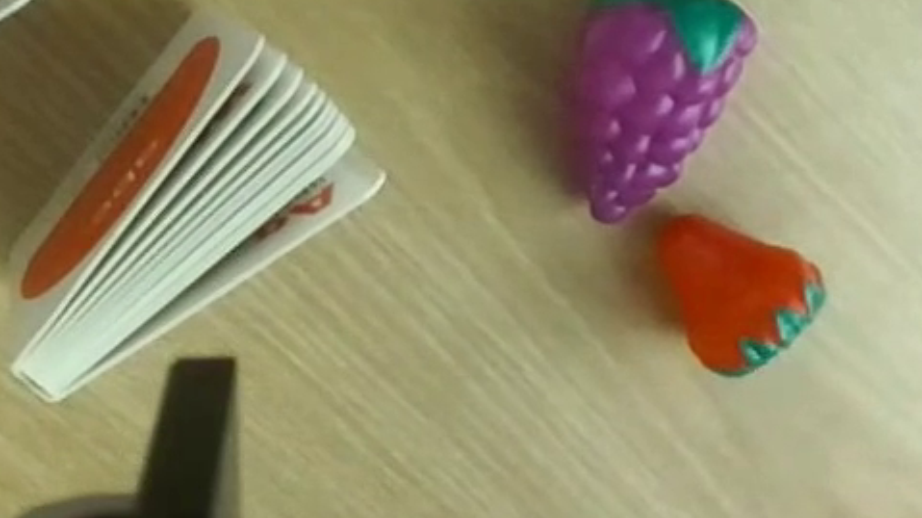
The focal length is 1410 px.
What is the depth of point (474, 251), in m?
0.435
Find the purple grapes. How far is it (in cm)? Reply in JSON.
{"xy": [653, 95], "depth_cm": 39.2}
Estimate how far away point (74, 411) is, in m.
0.417
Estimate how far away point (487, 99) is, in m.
0.424
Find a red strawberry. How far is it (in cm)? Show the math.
Position in the image: (732, 291)
Edges: (653, 272), (805, 332)
Span in the image = sqrt((805 - 653)**2 + (332 - 272)**2) = 163 px
Real span ~ 5.2 cm
Depth = focal length * real span / span in the image = 1410 * 5.2 / 163 = 45.0 cm
